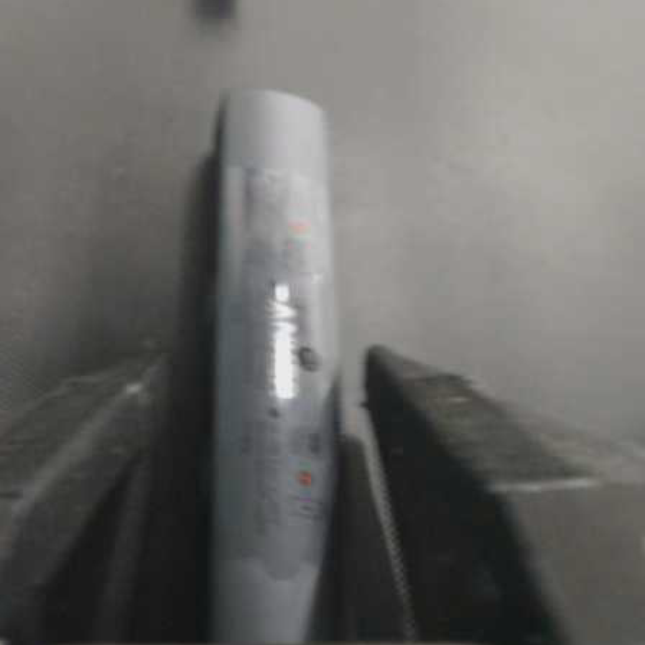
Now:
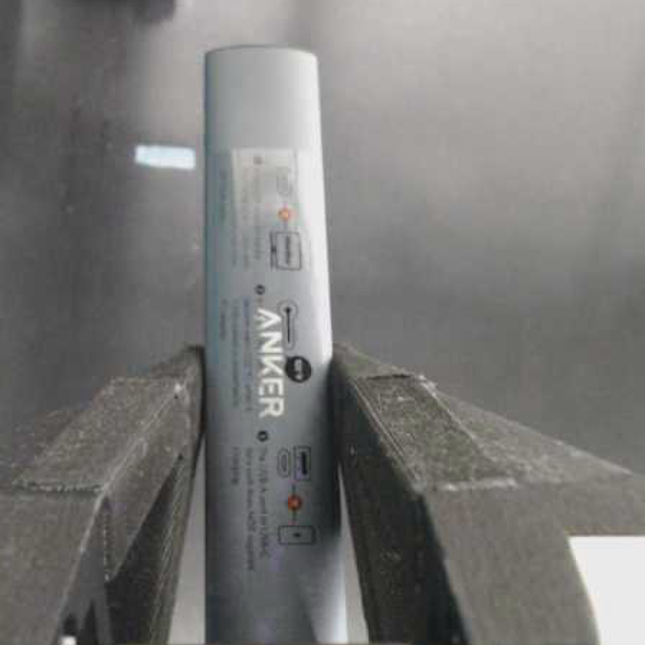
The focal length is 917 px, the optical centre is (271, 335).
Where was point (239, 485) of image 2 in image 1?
moved
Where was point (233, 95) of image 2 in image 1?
moved
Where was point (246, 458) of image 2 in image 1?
moved
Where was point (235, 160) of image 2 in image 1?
moved
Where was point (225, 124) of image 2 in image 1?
moved
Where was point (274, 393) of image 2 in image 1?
moved
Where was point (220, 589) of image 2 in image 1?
moved
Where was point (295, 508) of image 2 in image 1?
moved
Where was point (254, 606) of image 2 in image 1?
moved
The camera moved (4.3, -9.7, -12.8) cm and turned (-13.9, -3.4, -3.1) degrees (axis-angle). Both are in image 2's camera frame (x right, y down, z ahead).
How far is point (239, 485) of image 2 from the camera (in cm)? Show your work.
Same point in image 1: it moved, so can't triangulate
Depth ≈ 14.3 cm
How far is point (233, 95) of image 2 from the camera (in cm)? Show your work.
Same point in image 1: it moved, so can't triangulate
Depth ≈ 15.5 cm
